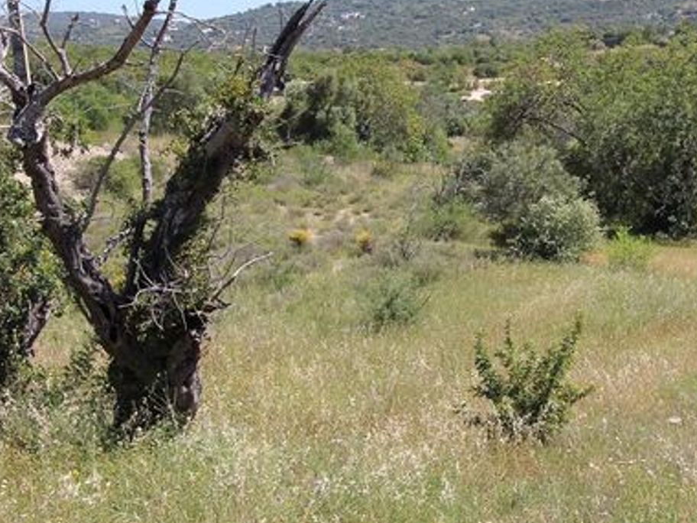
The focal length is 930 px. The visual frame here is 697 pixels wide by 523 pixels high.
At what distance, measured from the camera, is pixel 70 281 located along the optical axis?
265 inches

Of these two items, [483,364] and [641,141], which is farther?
[641,141]

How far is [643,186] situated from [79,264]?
22.8 meters

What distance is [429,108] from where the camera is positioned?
51.7 metres

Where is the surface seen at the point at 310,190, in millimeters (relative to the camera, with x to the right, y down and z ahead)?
(-1268, -2543, 33588)

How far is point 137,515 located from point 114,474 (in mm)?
878

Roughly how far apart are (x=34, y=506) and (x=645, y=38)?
2845 inches

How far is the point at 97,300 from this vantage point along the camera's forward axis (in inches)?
262

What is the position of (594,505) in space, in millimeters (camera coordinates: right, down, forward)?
(1261, 1253, 4695)

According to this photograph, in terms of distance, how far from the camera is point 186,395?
6873 mm

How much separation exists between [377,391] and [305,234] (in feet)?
53.1

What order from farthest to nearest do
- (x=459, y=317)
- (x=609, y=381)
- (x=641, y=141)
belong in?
(x=641, y=141)
(x=459, y=317)
(x=609, y=381)

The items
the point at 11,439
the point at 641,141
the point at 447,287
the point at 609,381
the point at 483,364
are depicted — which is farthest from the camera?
the point at 641,141

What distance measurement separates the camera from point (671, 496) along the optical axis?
4668mm

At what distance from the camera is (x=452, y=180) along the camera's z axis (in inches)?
1025

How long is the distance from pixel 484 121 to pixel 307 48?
3989 cm

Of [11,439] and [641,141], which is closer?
[11,439]

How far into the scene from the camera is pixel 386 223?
26525 mm

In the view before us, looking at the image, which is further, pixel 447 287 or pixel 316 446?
pixel 447 287

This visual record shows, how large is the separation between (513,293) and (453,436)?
892cm

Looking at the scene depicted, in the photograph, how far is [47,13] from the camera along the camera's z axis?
20.9 ft

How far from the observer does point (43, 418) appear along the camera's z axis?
6.31 m

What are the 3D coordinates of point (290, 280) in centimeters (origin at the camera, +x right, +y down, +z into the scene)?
(-105, 36, 1786)
